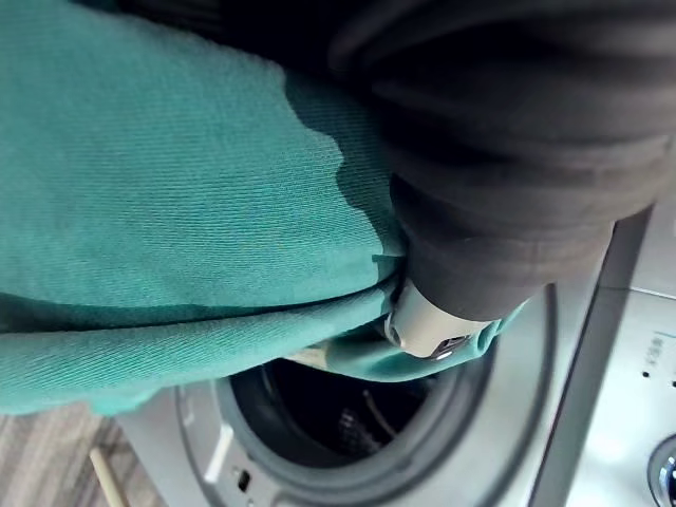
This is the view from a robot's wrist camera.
Input: Hey, which is nearer the camera, the surface at column 310, row 280 or the surface at column 154, row 452?
Output: The surface at column 310, row 280.
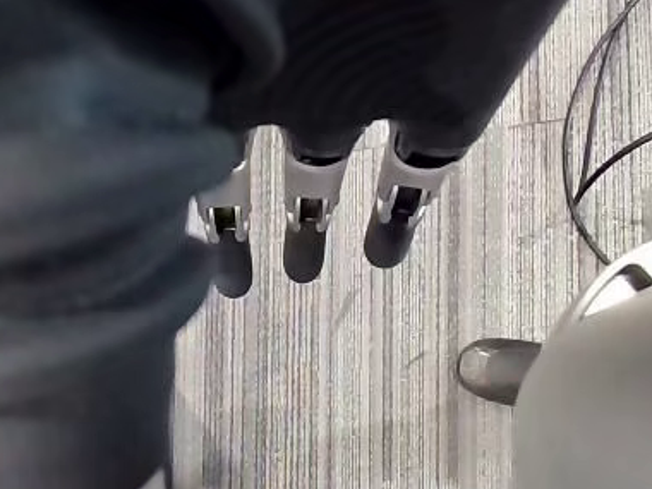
Input: Hey, which is nearer the camera, the surface at column 349, row 144 or the surface at column 150, row 326?
Output: The surface at column 150, row 326.
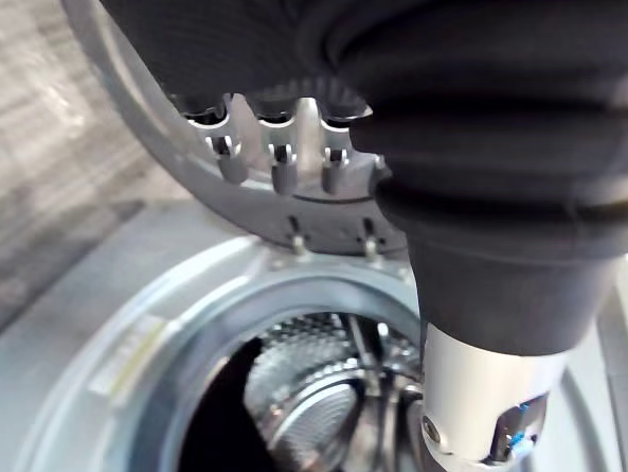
Input: Hey, which is nearer the camera, the surface at column 464, row 331 or the surface at column 330, row 85?
Output: The surface at column 464, row 331.
